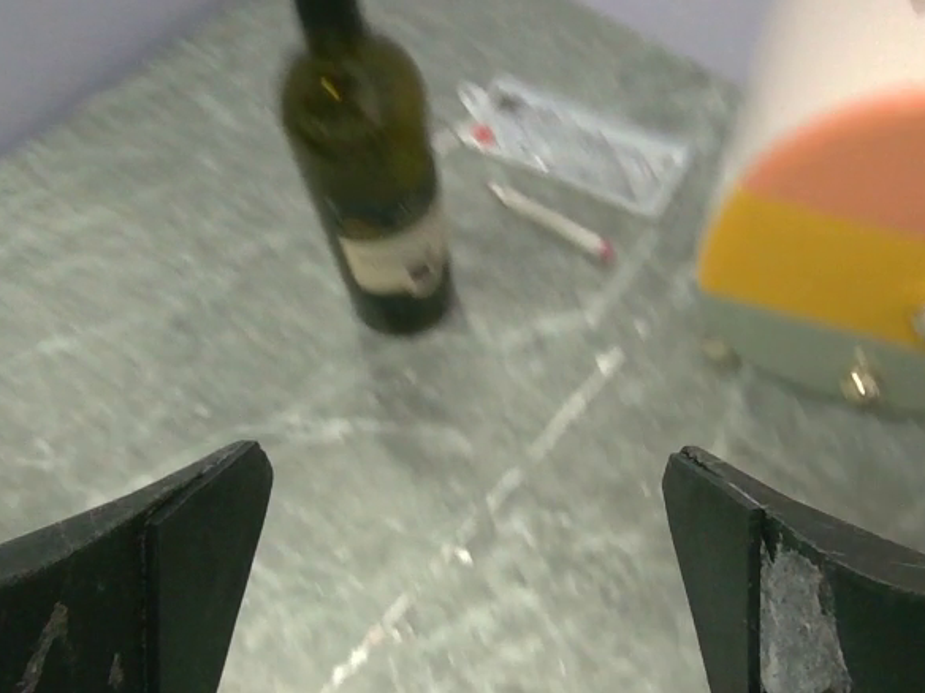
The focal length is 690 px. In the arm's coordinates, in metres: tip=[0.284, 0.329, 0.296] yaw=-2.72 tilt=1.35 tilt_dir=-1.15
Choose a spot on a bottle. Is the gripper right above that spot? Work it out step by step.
Bottle: pixel (352, 98)
Where the gripper would land: (495, 632)
Error right in the image ≈ -0.061 m
Error up in the image ≈ 0.204 m
Image right, in the arm's axes = (cos(yaw), sin(yaw)) = (cos(-2.72), sin(-2.72)) = (-0.912, -0.409)
Image up, in the arm's axes = (-sin(yaw), cos(yaw)) = (0.409, -0.912)
Move = error right × image right + error up × image up = -0.061 × (-0.912, -0.409) + 0.204 × (0.409, -0.912) = (0.139, -0.161) m
New position = tip + move = (0.284, 0.329) + (0.139, -0.161) = (0.423, 0.168) m
Length of the move = √(0.139² + (-0.161)²) = 0.213 m
Lined up (within 0.02 m)? 0.213 ≥ 0.02, so no
